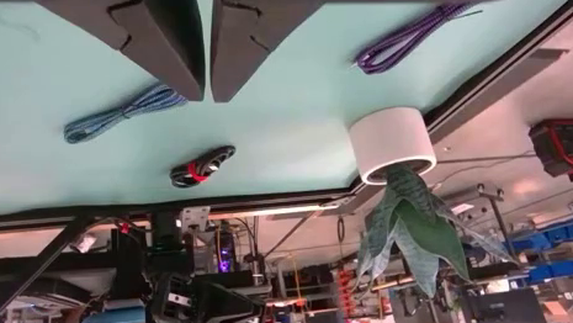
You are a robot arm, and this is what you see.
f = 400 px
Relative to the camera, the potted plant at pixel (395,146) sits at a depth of 53.4 cm.
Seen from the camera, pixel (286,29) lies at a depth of 6.5 cm.
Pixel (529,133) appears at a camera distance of 291.0 cm.
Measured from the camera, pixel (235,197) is 76.8 cm away.
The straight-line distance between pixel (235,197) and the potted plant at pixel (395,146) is 34.6 cm.
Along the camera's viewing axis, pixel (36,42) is 31.8 cm out.
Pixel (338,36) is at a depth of 39.1 cm.
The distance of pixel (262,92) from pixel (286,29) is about 39.7 cm.
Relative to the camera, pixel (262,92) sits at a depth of 45.6 cm.
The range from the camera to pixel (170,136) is 51.1 cm.
